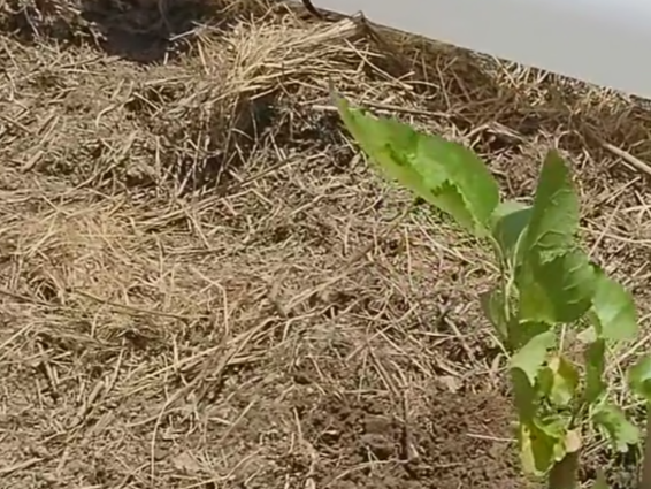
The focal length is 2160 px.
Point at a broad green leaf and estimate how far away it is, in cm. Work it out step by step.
Pixel: (428, 167)
Opposite edges: (336, 102), (495, 209)
Span in the image = √((495 - 336)² + (209 - 102)²) = 192 px
Real span ≈ 13.9 cm
Distance from the camera = focal length × real span / span in the image = 2160 × 13.9 / 192 = 156.4 cm
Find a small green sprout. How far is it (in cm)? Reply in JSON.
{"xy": [552, 363], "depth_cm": 162.9}
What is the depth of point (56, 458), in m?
1.985
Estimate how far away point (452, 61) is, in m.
2.337
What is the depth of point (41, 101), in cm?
232.9
